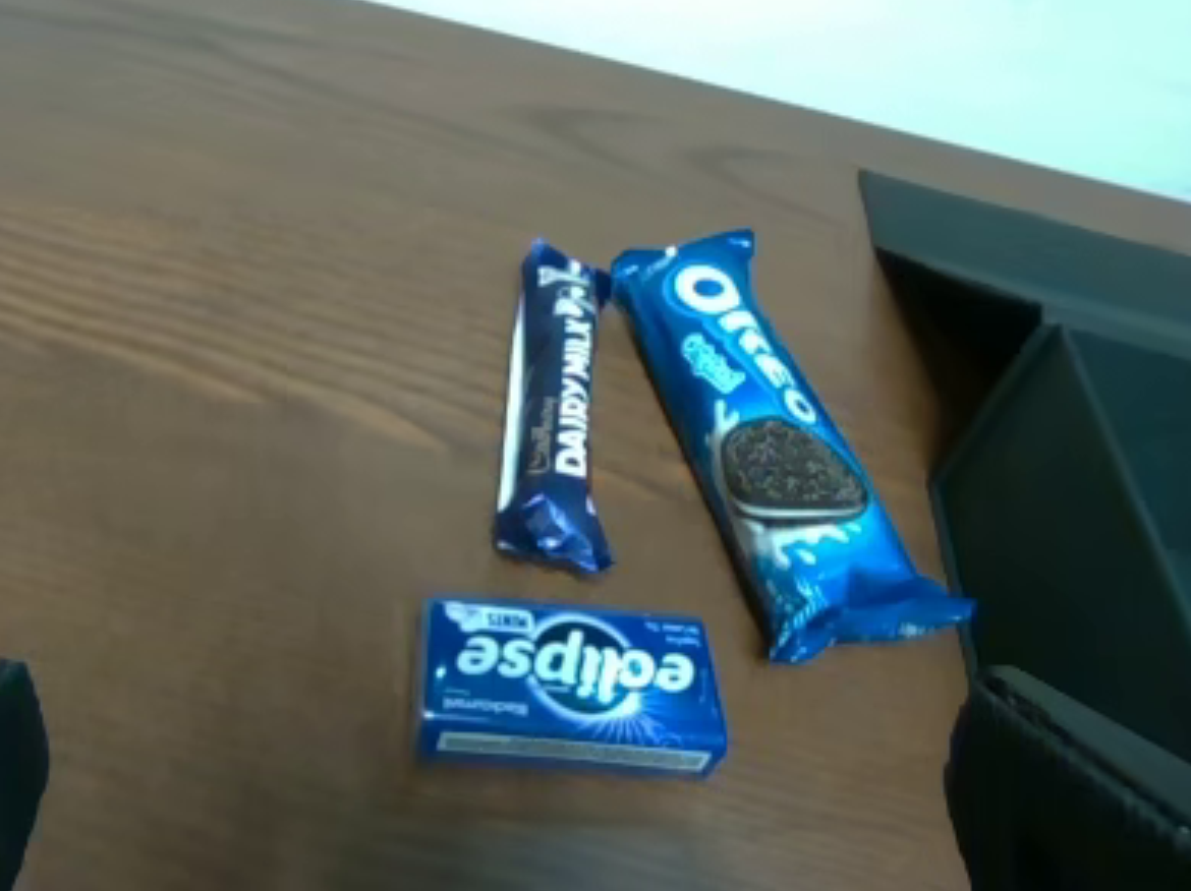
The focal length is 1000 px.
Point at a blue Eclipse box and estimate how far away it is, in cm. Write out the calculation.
Pixel: (560, 685)
Edge pixels: (422, 676), (715, 696)
Size in pixels = sqrt((715 - 422)^2 + (696 - 676)^2) = 294 px
Actual size ≈ 7.5 cm
Distance from the camera = focal length * actual size / size in pixels = 1000 * 7.5 / 294 = 25.5 cm
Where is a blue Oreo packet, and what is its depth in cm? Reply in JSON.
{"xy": [838, 590], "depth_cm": 27.0}
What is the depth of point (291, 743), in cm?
24.5
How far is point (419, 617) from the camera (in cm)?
27.9
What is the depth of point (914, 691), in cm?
29.1
